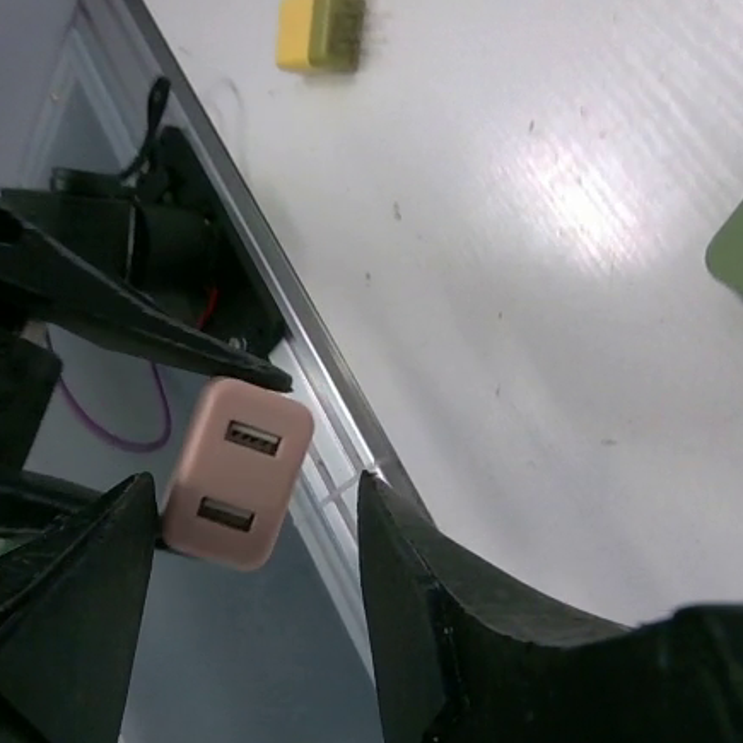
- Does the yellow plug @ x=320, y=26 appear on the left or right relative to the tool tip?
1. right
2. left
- 1
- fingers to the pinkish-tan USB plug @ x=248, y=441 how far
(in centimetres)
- 1.0 centimetres
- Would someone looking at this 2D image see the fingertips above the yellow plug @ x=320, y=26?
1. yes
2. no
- 2
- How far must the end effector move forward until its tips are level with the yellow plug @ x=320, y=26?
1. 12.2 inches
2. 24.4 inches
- 1
